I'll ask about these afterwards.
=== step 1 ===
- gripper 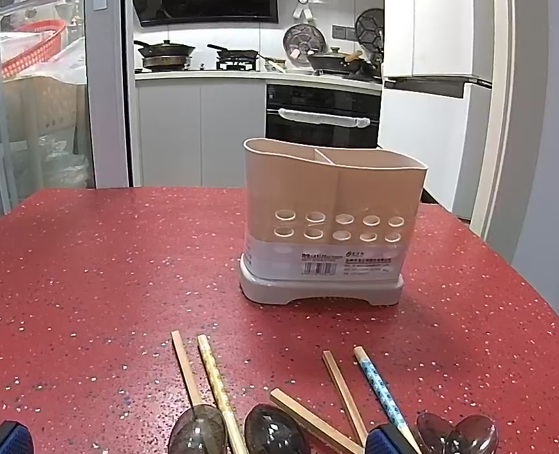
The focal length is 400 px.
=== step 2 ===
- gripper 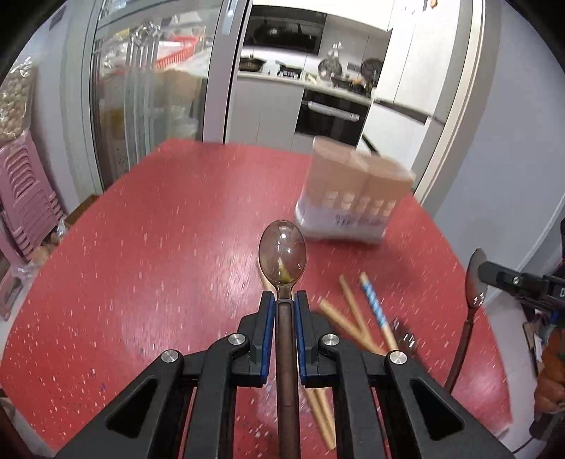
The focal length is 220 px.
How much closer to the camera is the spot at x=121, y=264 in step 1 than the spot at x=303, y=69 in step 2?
139.4 centimeters
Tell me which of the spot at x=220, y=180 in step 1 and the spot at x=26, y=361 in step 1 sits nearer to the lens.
the spot at x=26, y=361 in step 1
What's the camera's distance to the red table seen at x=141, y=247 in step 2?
around 25.3 centimeters
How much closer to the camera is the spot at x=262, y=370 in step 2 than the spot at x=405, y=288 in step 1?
33.2 centimeters
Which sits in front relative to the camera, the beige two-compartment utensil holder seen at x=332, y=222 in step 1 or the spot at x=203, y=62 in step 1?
the beige two-compartment utensil holder seen at x=332, y=222 in step 1
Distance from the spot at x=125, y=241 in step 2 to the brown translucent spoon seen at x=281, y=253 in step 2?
around 25.2 centimeters
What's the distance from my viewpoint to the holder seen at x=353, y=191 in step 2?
around 27.5 centimeters
